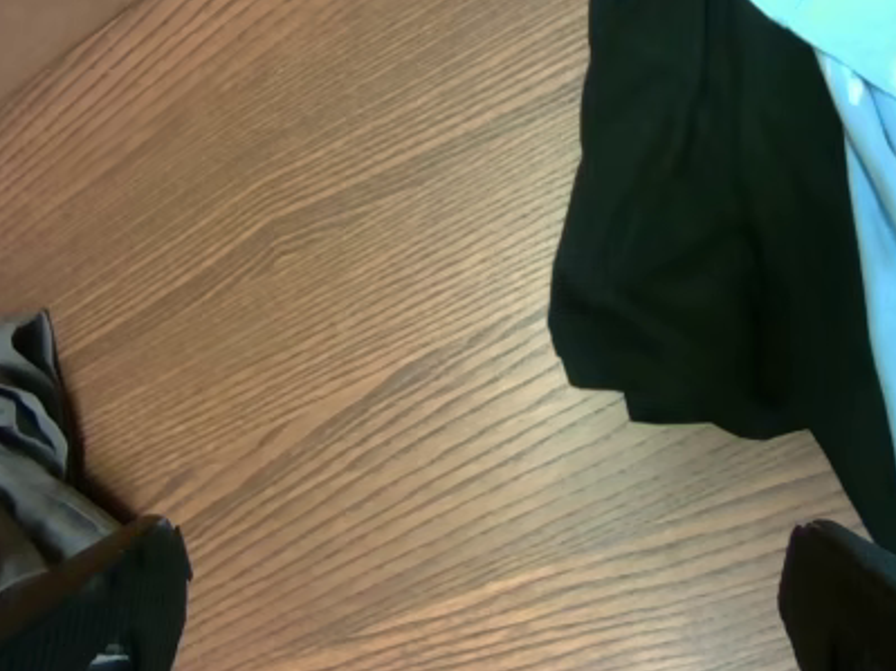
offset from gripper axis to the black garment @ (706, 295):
96 millimeters right; 62 millimeters down
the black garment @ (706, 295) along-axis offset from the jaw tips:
217 millimeters
